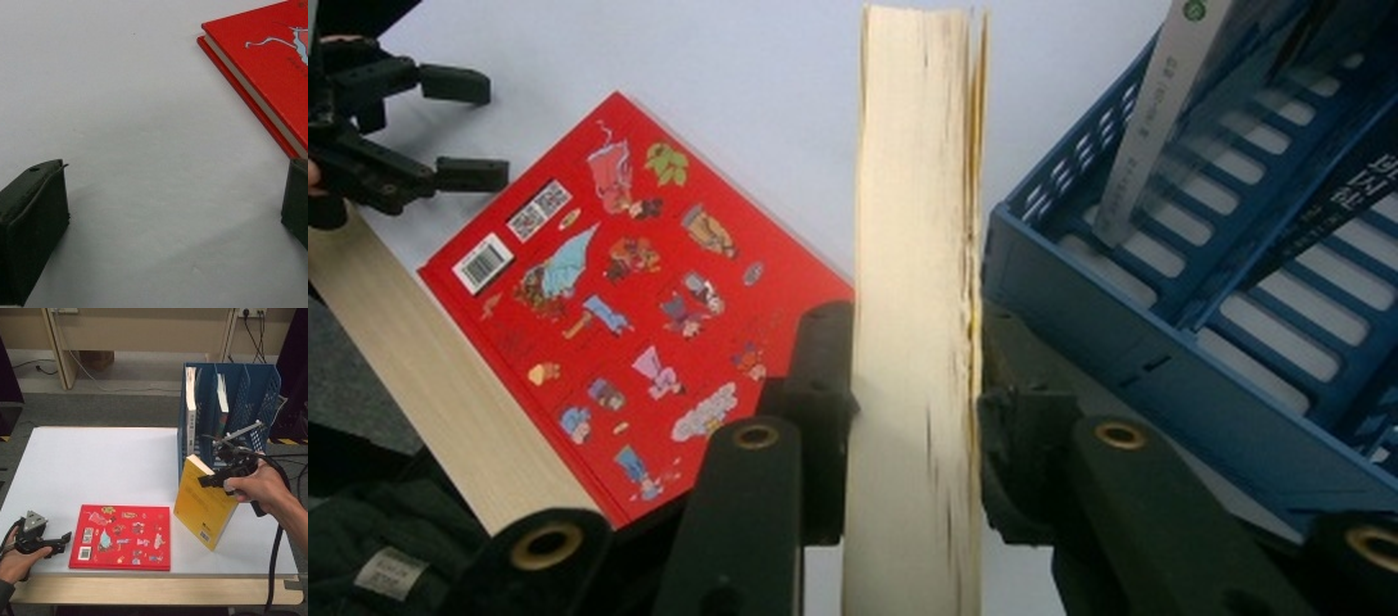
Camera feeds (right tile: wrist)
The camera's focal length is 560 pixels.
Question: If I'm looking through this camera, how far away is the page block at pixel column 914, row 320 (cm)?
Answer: Close to 8.6 cm.

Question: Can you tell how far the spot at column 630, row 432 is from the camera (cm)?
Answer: The camera is 30.0 cm from the spot at column 630, row 432.

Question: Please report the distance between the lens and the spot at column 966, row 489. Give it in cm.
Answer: Around 7.9 cm.

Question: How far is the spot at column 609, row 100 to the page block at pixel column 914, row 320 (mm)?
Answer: 363 mm or so.

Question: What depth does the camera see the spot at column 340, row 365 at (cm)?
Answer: I'd estimate 111.7 cm.

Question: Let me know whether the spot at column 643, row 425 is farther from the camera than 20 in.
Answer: no

